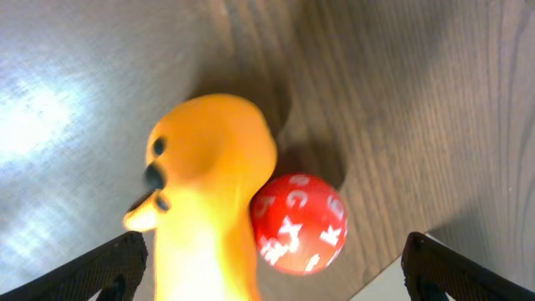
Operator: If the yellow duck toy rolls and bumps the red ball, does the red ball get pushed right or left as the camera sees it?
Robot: right
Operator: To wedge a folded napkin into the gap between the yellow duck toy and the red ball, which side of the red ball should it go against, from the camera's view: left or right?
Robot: left
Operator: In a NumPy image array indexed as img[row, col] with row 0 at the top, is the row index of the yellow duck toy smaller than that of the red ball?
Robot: yes
